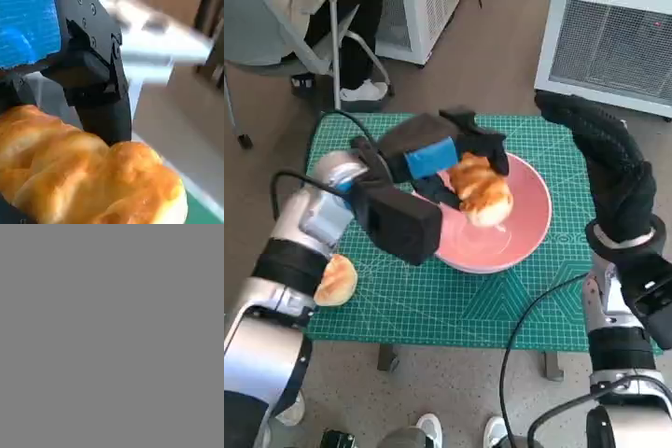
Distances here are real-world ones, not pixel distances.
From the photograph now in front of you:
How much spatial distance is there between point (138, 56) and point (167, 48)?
3.76 inches

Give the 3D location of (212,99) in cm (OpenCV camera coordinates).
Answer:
(85.7, -9.5, 298.5)

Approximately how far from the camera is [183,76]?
11.181 ft

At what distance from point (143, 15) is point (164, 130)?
41.11 inches

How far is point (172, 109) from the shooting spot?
8.580ft

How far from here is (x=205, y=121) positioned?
2.507m

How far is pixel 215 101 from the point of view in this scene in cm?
295.6

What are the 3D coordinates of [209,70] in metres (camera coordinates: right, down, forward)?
(0.876, -0.364, 3.160)

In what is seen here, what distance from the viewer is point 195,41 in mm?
1142

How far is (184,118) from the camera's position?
250.0 cm

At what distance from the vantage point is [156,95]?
112.07 inches

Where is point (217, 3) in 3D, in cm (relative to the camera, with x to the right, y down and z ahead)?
(93.1, -97.2, 319.5)

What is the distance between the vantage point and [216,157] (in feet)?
6.702

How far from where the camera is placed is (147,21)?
127.2 centimetres
